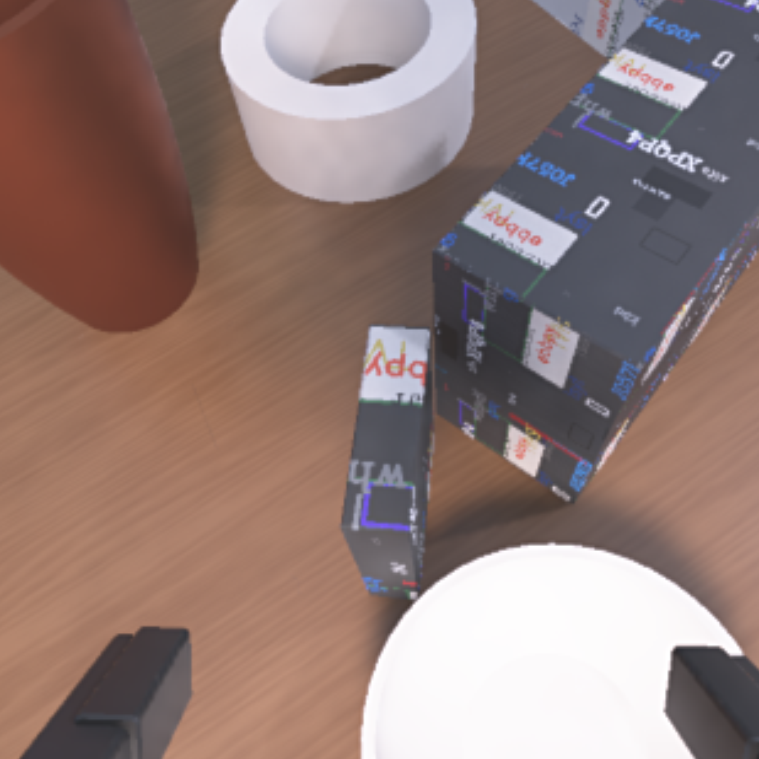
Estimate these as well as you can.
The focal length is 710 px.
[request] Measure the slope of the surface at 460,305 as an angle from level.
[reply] 90°
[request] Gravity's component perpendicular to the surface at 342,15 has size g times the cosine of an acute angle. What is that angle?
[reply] 90°
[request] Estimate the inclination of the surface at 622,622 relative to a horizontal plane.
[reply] 41°
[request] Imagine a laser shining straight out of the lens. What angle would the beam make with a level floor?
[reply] 60°
